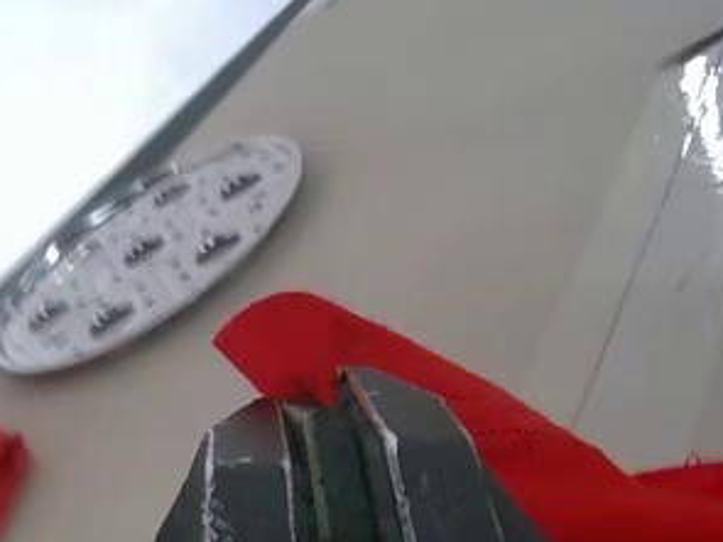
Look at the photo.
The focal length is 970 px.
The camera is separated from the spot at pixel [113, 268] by 56.5 centimeters.
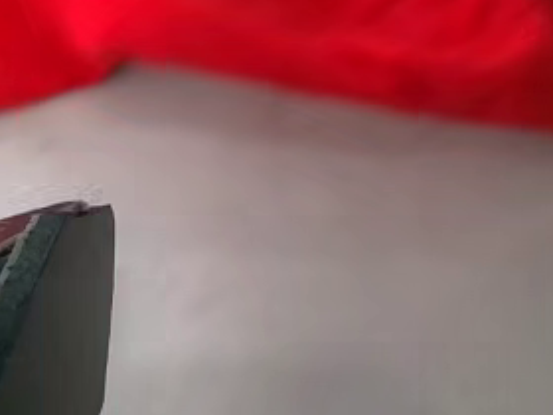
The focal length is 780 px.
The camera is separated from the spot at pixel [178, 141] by 12.7 centimeters.
